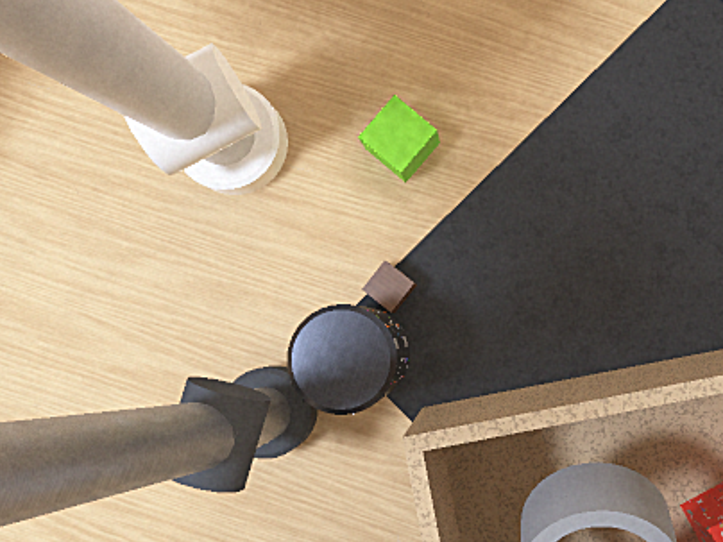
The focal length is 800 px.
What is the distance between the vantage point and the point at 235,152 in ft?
2.024

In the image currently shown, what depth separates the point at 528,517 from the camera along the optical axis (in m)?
0.499

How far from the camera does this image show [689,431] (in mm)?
602

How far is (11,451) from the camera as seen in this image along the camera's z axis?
0.319 m

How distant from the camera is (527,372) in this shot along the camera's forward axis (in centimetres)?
62.7

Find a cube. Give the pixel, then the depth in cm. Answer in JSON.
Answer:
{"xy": [389, 287], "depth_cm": 61.9}

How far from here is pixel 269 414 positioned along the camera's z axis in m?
0.561

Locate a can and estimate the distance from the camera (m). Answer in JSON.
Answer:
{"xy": [348, 358], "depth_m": 0.538}
